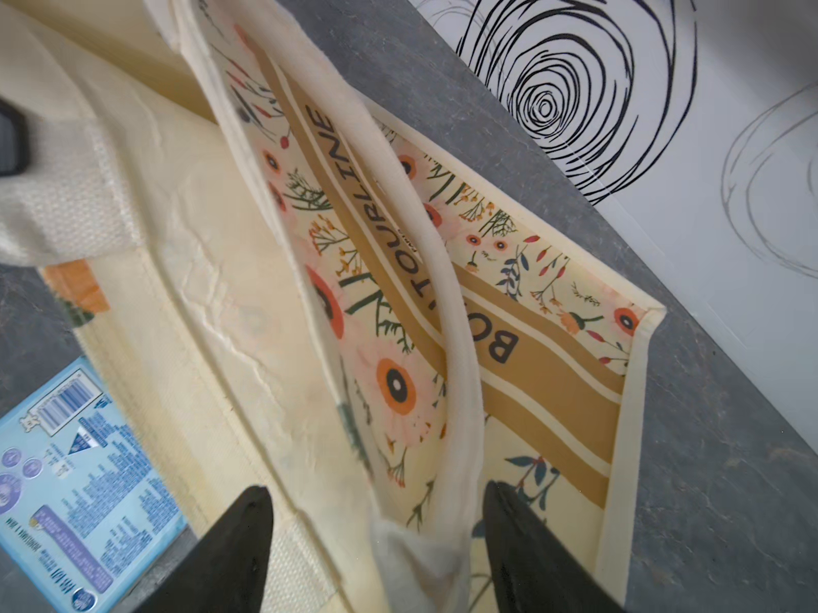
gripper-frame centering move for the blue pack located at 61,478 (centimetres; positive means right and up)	(-20.9, -10.8)
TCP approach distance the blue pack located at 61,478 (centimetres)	9.0
